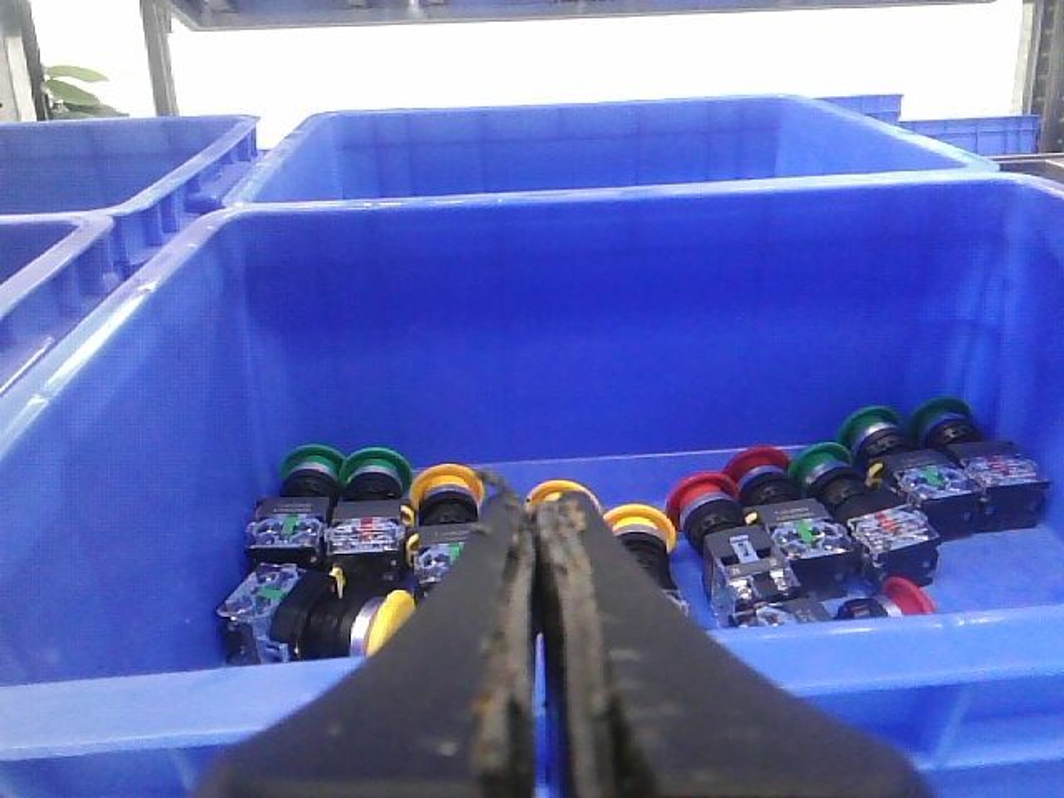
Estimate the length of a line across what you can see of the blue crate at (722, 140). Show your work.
Physical size: about 42.6 cm
Edges: (261, 160), (911, 136)
Size in pixels = sqrt((911 - 261)^2 + (160 - 136)^2) = 650 px
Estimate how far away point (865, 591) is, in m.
0.380
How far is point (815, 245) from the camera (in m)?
0.436
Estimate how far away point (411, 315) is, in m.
0.431
